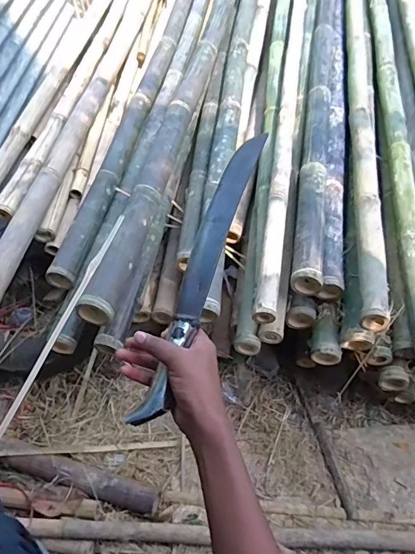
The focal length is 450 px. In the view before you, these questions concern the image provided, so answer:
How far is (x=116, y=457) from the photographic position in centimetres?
138.6

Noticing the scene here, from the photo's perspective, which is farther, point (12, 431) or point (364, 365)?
point (12, 431)

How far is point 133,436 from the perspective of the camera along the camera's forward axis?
4.703 feet

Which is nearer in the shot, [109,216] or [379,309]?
[379,309]

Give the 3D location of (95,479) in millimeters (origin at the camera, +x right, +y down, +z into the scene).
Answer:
(-337, 611, 1329)

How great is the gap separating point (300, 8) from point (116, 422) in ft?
6.633

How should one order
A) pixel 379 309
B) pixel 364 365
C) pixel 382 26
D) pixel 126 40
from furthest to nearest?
pixel 126 40
pixel 382 26
pixel 364 365
pixel 379 309

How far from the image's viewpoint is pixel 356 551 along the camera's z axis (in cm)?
122.9

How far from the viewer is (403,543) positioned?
1.231m

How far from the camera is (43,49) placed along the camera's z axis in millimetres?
2215

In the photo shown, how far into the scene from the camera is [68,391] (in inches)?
61.11

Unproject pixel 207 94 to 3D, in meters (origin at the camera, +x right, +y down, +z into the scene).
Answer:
(0.001, -0.740, 1.878)

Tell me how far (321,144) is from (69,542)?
4.730 ft

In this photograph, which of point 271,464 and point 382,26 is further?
point 382,26

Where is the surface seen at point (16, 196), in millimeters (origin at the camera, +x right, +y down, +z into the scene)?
(-667, -278, 1590)

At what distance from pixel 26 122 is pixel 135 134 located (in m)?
0.527

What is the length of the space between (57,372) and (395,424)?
116.4 centimetres

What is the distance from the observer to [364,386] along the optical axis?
149.2cm

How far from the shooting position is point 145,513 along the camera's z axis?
4.210 feet

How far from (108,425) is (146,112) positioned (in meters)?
1.231

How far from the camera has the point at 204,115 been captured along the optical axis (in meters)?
1.791

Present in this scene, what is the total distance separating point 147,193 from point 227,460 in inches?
38.93

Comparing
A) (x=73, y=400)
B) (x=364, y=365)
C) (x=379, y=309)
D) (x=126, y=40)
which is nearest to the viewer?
(x=379, y=309)
